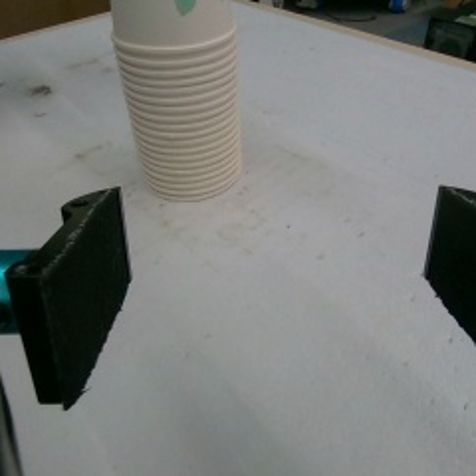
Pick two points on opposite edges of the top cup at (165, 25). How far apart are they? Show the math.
Physical size ~ 6.4 cm
Opposite edges: (114, 25), (233, 25)
Size in pixels = 233 - 114 = 119 px
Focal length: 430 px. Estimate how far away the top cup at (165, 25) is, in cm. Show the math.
Depth = focal length * physical size / size in pixels = 430 * 6.4 / 119 = 23.1 cm
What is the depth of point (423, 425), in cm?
17.8
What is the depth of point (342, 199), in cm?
28.7
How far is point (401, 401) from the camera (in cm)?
18.5
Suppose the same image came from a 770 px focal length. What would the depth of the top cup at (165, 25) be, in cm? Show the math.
Depth = focal length * physical size / size in pixels = 770 * 6.4 / 119 = 41.4 cm
